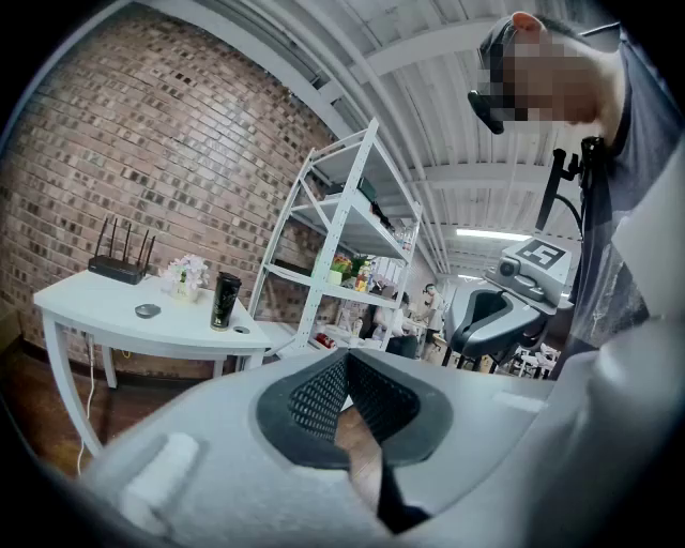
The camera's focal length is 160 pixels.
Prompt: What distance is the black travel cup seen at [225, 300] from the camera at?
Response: approx. 49.0 cm

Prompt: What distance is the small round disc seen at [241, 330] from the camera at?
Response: approx. 56.8 cm

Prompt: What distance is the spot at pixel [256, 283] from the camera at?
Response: approx. 103.2 cm

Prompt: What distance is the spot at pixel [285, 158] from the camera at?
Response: approx. 103.1 cm

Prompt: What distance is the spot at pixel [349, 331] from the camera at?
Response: approx. 168.2 cm

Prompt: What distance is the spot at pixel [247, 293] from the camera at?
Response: approx. 100.1 cm

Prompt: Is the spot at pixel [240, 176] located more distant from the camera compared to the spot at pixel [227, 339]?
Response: yes

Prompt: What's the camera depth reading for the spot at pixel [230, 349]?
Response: approx. 44.6 cm

